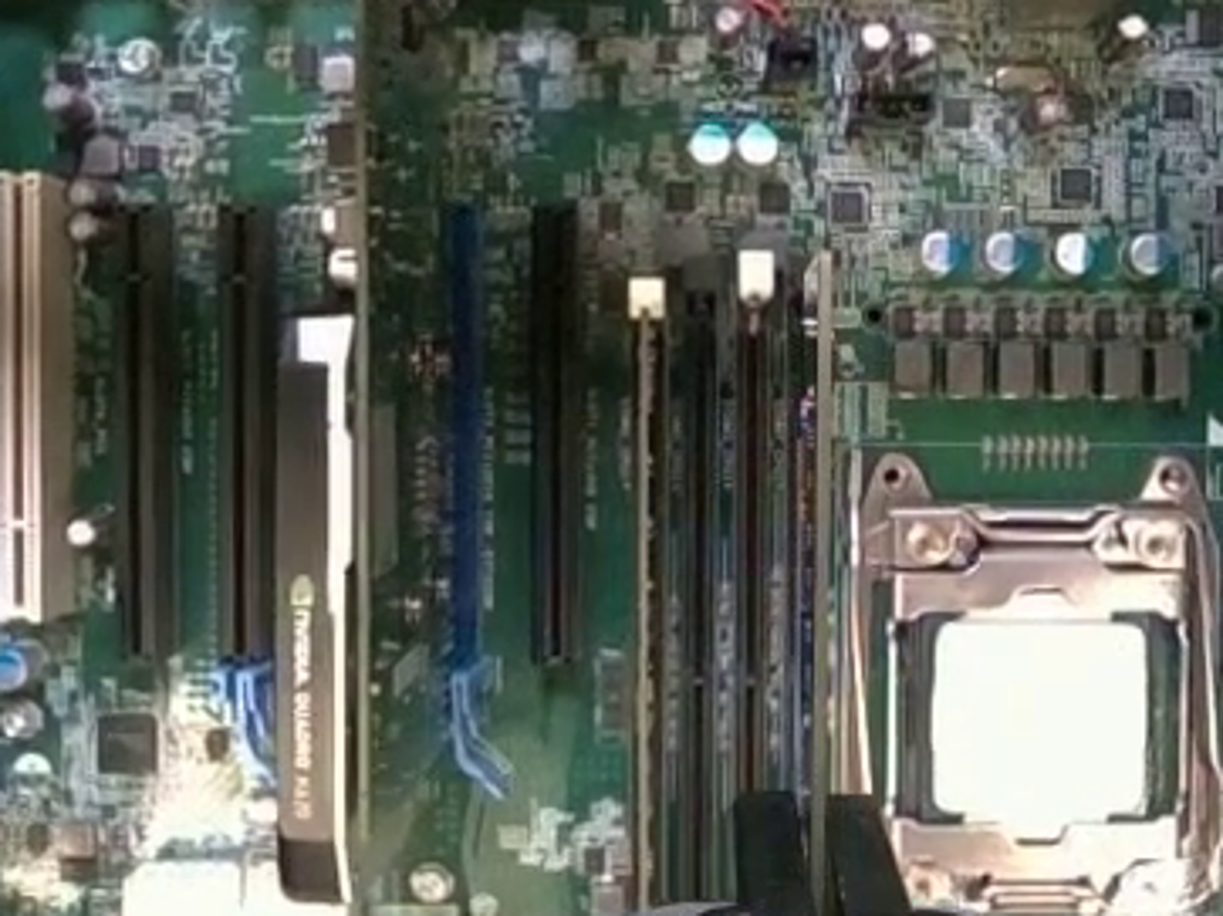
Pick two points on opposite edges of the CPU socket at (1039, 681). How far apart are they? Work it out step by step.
Actual size ≈ 8.2 cm
Opposite edges: (1037, 913), (1041, 507)
Size in the image = sqrt((1041 - 1037)^2 + (913 - 507)^2) = 406 px
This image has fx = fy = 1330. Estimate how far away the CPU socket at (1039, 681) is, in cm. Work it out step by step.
Distance from the camera = focal length * actual size / size in the image = 1330 * 8.2 / 406 = 26.9 cm
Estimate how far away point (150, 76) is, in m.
0.26
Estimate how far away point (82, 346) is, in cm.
26.3
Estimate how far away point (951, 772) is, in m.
0.26
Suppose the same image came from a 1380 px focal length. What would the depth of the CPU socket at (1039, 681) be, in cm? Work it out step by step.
Distance from the camera = focal length * actual size / size in the image = 1380 * 8.2 / 406 = 27.9 cm
